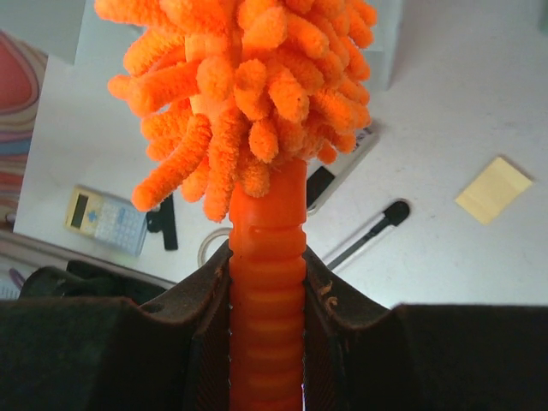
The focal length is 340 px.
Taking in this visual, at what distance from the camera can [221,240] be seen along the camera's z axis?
1.745 feet

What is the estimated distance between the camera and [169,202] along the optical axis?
552 millimetres

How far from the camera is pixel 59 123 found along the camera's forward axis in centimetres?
63.1

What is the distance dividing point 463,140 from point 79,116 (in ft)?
2.098

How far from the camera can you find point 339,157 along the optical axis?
446 millimetres

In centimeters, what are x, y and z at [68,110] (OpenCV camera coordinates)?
(-38.3, -18.5, 62.8)

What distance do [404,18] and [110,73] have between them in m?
0.497

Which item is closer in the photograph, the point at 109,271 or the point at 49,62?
the point at 109,271

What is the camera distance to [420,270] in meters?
0.454

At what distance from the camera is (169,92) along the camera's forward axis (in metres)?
0.085

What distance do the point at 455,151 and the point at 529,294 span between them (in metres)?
0.200

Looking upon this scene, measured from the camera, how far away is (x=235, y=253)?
10.8 cm

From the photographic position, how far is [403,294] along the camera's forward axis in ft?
1.504

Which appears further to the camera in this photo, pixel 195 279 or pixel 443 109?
pixel 443 109

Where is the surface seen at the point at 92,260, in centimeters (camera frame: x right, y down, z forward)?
(-31.9, 9.1, 59.6)

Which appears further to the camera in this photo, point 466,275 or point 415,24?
point 415,24

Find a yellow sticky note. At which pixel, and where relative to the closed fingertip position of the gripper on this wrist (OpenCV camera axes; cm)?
(494, 188), offset (28.5, -4.3, 28.2)

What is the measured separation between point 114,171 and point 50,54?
0.230 m
